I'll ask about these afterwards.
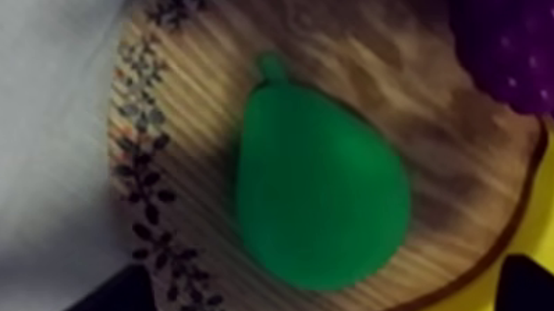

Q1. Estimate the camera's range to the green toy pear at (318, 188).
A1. 181 mm

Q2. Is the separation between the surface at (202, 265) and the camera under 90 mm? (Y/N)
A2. N

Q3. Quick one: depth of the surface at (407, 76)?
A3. 228 mm

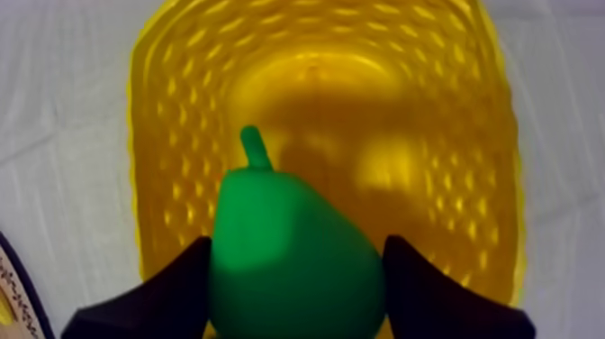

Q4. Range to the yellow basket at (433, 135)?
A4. 218 mm

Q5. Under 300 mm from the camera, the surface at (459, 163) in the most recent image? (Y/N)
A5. Y

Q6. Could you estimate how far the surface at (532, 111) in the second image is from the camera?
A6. 240 mm

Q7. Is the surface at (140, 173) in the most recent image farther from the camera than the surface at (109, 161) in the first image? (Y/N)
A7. N

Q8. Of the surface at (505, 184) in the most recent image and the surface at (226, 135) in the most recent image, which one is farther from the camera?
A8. the surface at (226, 135) in the most recent image

